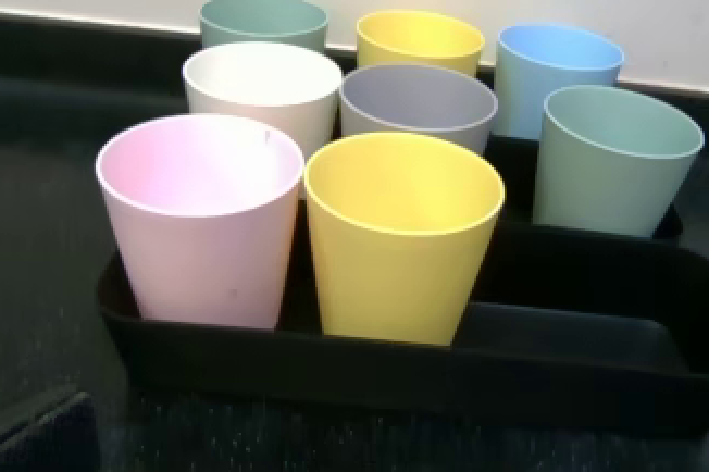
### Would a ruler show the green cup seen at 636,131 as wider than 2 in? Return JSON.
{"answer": true}

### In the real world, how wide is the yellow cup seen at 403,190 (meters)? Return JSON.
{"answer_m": 0.06}

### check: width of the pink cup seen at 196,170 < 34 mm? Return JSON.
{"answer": false}

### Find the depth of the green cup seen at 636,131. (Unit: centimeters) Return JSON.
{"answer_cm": 36}

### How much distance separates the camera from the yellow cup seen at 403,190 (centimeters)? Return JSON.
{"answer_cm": 29}

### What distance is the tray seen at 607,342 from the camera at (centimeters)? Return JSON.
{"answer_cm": 34}

